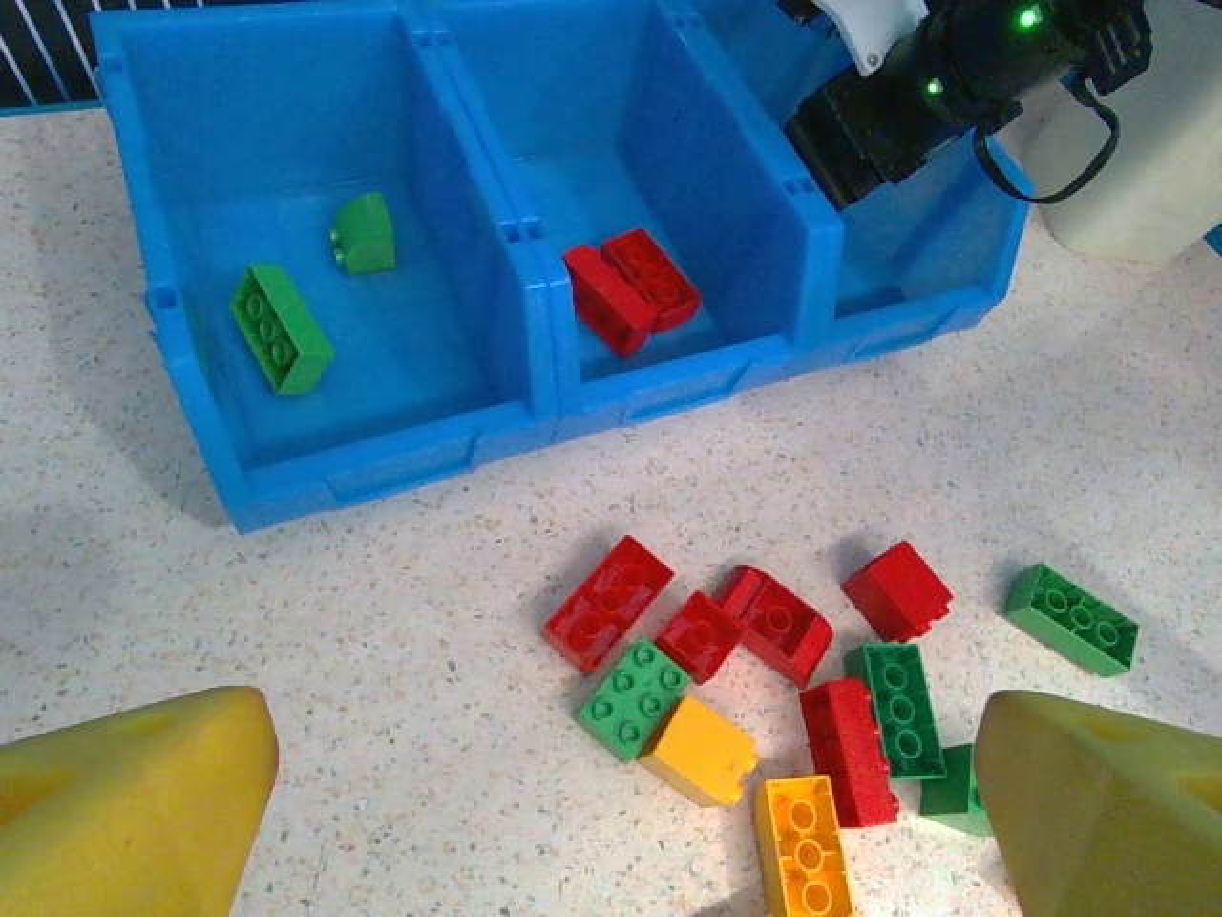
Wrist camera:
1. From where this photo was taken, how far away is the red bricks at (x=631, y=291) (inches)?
17.0 in
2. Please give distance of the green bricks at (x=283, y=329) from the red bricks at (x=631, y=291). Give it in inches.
7.4 in
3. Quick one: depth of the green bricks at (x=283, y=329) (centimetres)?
37.8 cm
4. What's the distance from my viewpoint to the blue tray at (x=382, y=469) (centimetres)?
33.8 cm
